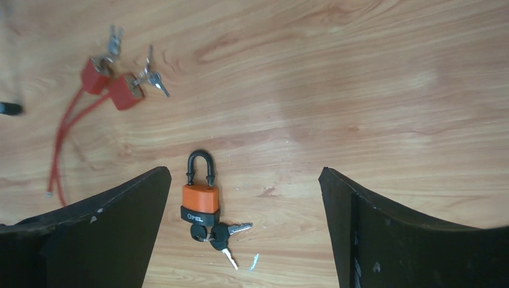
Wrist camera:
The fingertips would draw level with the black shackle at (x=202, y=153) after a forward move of 9.5 centimetres.
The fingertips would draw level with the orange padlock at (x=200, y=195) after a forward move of 5.7 centimetres.
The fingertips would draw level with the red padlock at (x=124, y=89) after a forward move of 14.6 centimetres.
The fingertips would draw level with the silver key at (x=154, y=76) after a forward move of 16.0 centimetres.
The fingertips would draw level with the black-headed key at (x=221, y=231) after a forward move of 3.3 centimetres.
